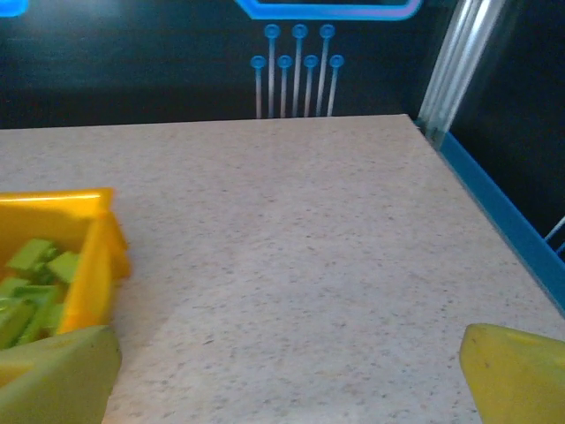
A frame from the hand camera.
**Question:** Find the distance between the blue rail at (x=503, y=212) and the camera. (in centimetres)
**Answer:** 43.6 cm.

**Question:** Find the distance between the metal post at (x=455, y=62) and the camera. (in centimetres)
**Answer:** 48.9 cm.

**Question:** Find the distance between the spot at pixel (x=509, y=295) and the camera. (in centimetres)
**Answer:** 32.2 cm.

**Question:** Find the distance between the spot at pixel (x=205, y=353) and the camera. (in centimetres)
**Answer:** 27.1 cm.

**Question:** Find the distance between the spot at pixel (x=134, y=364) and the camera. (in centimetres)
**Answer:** 26.3 cm.

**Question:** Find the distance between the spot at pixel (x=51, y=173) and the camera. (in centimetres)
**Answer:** 41.8 cm.

